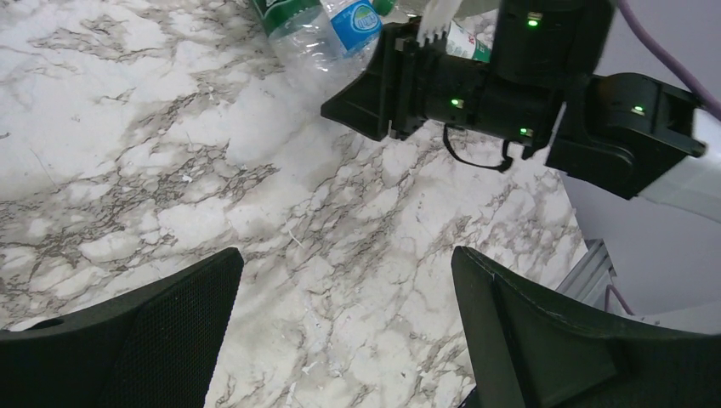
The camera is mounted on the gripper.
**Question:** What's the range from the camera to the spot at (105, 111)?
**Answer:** The depth is 31.1 cm.

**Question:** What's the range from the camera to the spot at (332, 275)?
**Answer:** The depth is 41.1 cm.

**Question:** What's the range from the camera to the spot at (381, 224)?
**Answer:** The depth is 46.0 cm.

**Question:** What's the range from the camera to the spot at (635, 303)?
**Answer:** The depth is 77.3 cm.

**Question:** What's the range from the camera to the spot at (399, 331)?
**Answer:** The depth is 45.1 cm.

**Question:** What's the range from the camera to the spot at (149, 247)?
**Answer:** The depth is 31.5 cm.

